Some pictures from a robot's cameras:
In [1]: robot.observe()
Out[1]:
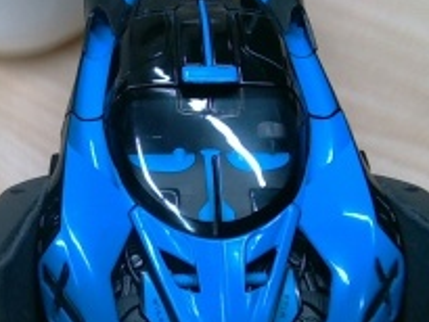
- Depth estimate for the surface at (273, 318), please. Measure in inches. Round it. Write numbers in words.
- three inches
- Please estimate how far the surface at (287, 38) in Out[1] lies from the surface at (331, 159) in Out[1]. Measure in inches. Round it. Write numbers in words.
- one inch
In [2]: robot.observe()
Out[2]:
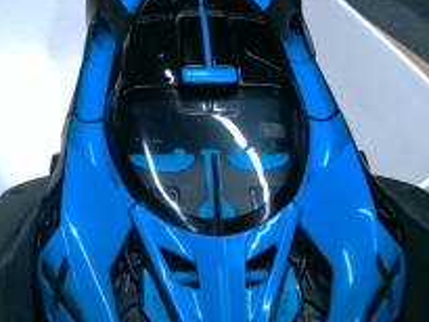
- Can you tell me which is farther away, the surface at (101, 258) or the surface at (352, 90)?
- the surface at (352, 90)
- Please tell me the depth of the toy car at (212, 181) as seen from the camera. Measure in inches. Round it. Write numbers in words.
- three inches
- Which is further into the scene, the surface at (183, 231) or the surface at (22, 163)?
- the surface at (22, 163)
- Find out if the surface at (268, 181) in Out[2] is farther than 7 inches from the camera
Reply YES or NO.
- NO
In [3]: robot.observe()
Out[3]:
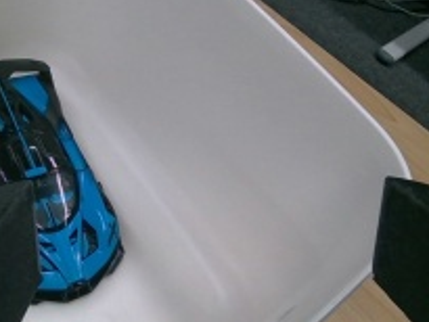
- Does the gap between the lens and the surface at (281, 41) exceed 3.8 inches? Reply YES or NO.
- YES
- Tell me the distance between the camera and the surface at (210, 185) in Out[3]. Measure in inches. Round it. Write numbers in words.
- ten inches
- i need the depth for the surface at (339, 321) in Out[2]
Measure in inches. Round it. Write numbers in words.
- three inches
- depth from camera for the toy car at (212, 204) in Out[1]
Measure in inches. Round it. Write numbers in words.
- three inches
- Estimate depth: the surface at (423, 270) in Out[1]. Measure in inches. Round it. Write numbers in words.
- three inches
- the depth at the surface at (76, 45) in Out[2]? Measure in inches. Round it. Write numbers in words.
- twelve inches
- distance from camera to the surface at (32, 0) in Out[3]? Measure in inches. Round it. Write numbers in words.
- eleven inches
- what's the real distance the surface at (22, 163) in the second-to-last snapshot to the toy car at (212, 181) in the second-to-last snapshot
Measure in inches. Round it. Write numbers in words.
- nine inches
